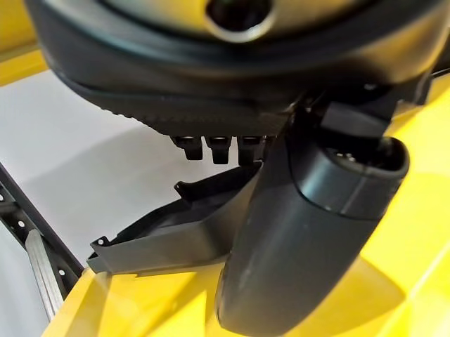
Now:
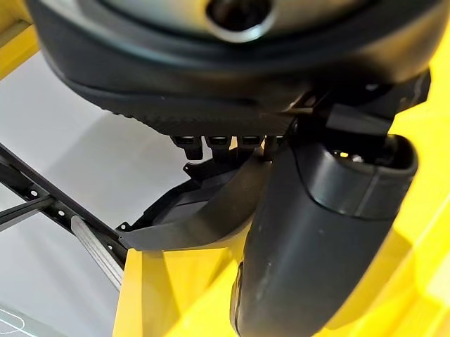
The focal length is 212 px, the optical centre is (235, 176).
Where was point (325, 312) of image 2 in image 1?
on the gripper
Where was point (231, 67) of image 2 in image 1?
on the gripper
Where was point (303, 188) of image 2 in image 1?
on the gripper
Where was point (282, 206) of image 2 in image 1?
on the gripper
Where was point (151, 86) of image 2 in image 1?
on the gripper
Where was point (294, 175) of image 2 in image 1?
on the gripper
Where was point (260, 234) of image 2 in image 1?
on the gripper
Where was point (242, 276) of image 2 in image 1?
on the gripper
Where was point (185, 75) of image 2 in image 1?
on the gripper
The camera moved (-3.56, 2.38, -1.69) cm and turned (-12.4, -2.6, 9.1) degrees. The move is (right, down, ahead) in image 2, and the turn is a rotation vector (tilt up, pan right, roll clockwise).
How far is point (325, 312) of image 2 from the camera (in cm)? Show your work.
Same point in image 1: it moves with the camera, so can't triangulate
Depth ≈ 7.1 cm
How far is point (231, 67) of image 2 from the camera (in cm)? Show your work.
Same point in image 1: it moves with the camera, so can't triangulate
Depth ≈ 5.0 cm
